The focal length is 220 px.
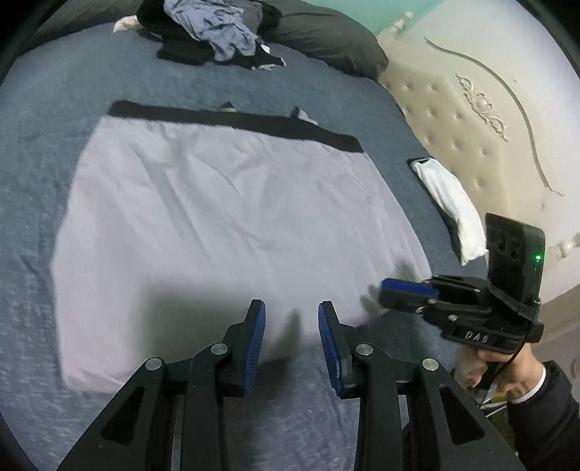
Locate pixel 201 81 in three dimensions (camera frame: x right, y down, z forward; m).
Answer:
(-0.169, -0.308, 0.308)

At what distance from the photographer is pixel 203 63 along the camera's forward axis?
33.1 cm

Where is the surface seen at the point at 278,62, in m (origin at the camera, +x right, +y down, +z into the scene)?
(-0.039, -0.536, 0.485)

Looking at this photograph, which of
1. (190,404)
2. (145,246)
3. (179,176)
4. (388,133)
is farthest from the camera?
(388,133)

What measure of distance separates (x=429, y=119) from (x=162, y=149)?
103.3 centimetres

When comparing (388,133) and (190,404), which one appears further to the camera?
(388,133)

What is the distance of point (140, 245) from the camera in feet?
0.509

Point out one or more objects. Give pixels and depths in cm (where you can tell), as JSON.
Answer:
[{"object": "blue bed", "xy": [43, 108]}, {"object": "pale skirt", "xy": [225, 225], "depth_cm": 20.6}]

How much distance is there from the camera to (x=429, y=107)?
70.7 centimetres

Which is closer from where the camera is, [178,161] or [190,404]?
[190,404]

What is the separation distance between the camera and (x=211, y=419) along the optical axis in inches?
1.76

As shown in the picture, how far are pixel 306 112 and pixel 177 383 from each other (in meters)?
0.521

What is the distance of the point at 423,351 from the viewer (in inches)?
12.24

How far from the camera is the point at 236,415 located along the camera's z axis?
0.161 m

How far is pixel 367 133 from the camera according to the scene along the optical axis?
22.01 inches

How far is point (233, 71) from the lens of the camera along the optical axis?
14.61 inches

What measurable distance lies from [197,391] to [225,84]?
0.471 metres

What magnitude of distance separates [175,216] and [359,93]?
873 millimetres
